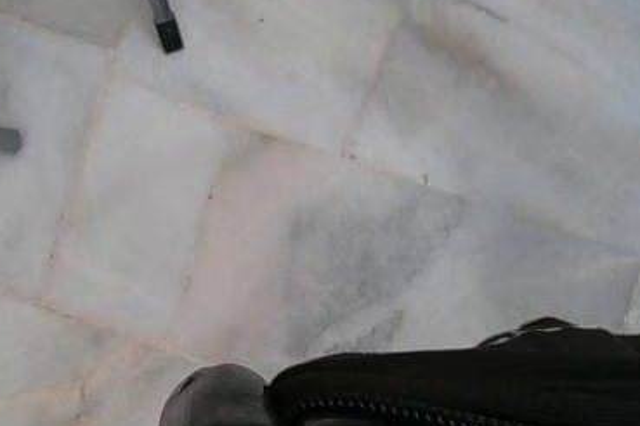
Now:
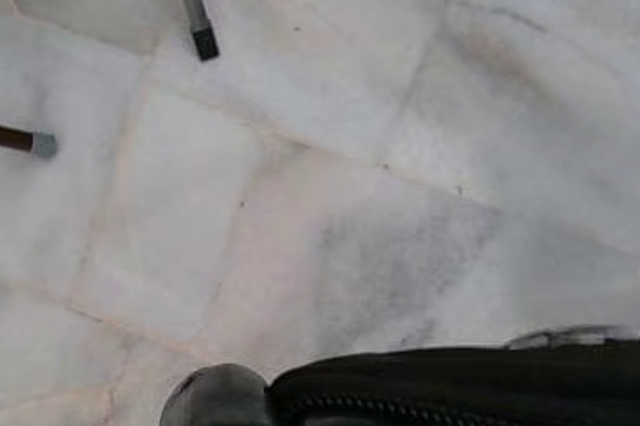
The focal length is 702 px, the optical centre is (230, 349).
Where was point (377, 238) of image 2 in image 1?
[345, 228]
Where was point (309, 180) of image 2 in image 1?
[276, 172]
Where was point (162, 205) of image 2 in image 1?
[129, 199]
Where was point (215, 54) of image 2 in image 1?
[180, 46]
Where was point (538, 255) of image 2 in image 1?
[504, 243]
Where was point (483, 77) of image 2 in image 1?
[446, 66]
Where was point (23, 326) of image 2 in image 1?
out of view
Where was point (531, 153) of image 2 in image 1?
[495, 141]
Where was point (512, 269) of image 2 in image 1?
[478, 257]
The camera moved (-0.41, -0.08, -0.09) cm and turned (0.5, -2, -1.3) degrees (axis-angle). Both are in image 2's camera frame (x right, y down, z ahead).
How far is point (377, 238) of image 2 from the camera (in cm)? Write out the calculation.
Match in image 1: (345, 228)
Lens distortion: small
With the camera's turn undone = (345, 228) rotated by (-0.5, 2, 1.3) degrees = (373, 236)
Parallax in x = 373 − 377 = -4 px, too small to triangulate
Depth by eye ≈ 70.7 cm
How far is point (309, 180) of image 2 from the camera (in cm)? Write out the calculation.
Match in image 1: (276, 172)
Lens distortion: small
With the camera's turn undone = (276, 172) rotated by (-0.5, 2, 1.3) degrees = (304, 179)
Parallax in x = 304 − 309 = -5 px, too small to triangulate
Depth by eye ≈ 71.8 cm
